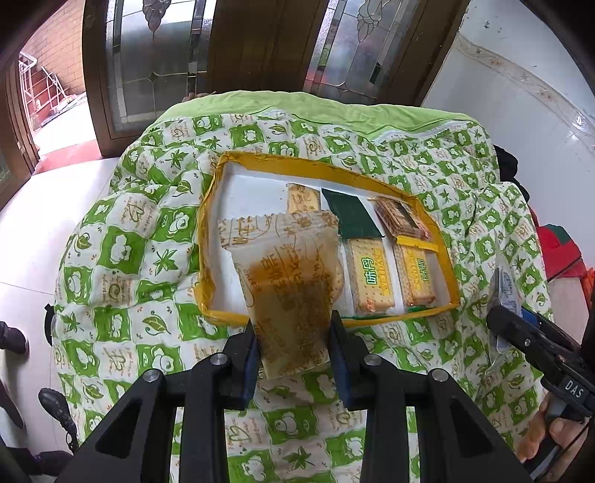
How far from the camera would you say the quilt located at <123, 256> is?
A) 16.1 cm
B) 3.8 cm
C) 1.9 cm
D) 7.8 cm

A

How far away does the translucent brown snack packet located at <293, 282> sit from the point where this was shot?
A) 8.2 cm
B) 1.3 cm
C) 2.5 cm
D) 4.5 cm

A

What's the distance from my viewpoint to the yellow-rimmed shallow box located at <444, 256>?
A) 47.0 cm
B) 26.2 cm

B

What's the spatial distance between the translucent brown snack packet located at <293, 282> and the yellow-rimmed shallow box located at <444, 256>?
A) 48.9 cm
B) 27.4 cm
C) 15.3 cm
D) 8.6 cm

B

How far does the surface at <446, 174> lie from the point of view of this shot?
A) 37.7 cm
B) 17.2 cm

A

